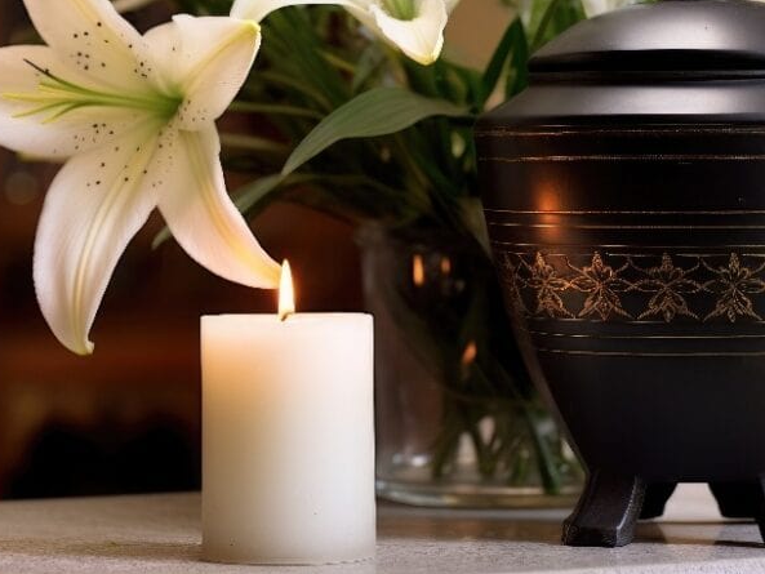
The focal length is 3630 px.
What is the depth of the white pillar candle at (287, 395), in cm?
147.5
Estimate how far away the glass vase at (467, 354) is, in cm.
167.8
